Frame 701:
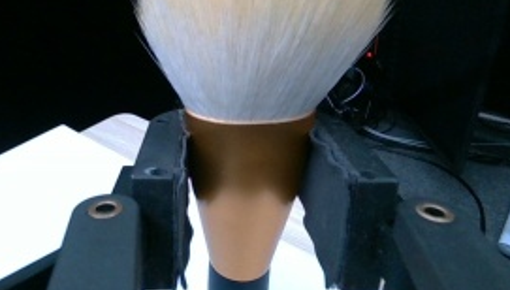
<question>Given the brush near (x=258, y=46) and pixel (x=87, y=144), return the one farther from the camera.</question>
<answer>pixel (x=87, y=144)</answer>
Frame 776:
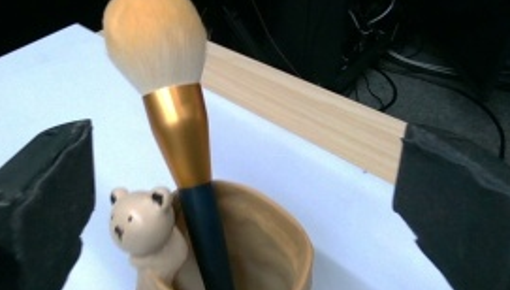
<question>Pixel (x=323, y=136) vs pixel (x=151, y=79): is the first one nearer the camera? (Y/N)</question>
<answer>N</answer>
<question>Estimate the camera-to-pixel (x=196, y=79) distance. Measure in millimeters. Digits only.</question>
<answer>187</answer>
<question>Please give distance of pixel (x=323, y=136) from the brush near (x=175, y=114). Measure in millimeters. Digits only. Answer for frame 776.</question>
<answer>216</answer>
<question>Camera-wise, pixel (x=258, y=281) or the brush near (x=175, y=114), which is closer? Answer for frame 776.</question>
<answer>brush near (x=175, y=114)</answer>
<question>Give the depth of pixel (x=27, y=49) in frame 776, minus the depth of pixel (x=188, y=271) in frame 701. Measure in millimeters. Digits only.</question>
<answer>113</answer>
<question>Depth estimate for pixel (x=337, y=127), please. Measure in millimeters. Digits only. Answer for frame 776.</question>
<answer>383</answer>
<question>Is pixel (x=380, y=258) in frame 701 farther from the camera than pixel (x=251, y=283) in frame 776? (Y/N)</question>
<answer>N</answer>
